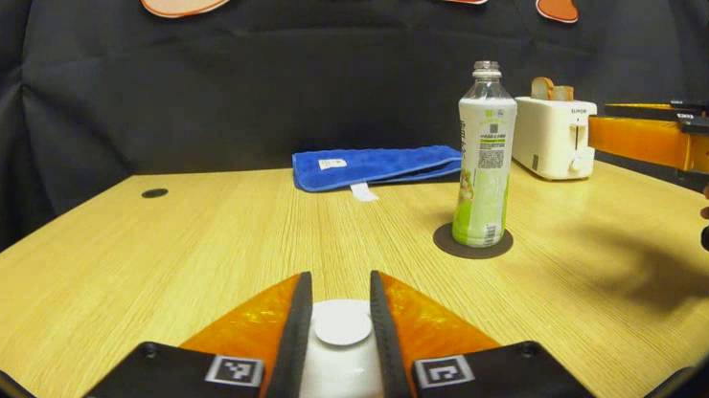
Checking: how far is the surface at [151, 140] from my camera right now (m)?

It's about 0.573 m away.

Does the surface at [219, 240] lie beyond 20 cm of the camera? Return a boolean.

true

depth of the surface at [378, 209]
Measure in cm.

It's about 46.4 cm away.

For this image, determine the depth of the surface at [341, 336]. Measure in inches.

Approximately 4.3 in.

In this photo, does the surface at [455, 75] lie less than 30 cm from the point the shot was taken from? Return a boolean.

false

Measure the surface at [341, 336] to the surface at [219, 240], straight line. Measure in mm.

Just about 309 mm.

